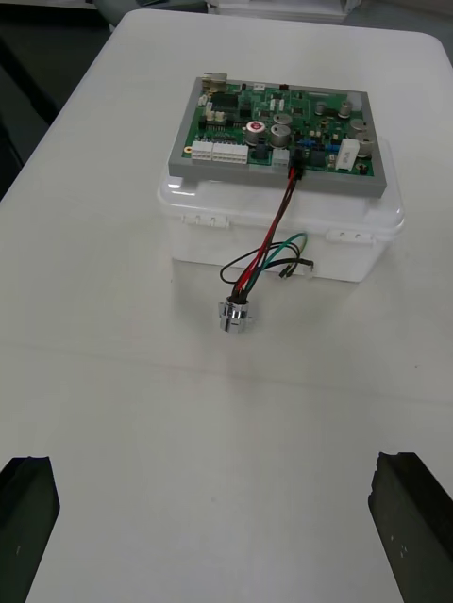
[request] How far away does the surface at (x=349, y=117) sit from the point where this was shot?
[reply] 37.4 cm
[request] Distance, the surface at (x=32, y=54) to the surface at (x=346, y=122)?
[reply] 251.5 cm
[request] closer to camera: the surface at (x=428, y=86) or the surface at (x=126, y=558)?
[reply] The surface at (x=126, y=558)
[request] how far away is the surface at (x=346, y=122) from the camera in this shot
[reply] 37.1 cm
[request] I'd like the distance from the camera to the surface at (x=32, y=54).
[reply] 215.0 cm
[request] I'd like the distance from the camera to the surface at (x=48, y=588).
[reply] 28.2 cm
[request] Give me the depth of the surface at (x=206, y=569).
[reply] 29.0 cm
